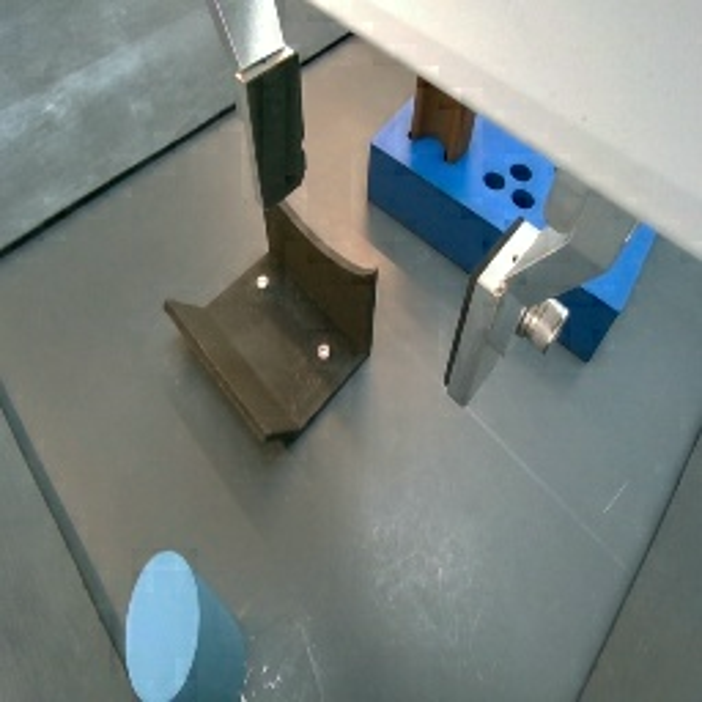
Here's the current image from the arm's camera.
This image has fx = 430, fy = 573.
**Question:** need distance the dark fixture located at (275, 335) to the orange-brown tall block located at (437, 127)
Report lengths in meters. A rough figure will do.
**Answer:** 0.20 metres

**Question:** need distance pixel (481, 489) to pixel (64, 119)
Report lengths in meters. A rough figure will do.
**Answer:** 0.45 metres

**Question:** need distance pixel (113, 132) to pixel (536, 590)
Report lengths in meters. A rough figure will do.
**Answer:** 0.48 metres

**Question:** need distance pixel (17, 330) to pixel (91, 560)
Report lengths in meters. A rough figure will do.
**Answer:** 0.18 metres

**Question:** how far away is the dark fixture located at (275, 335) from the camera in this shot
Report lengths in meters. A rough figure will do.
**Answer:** 0.35 metres

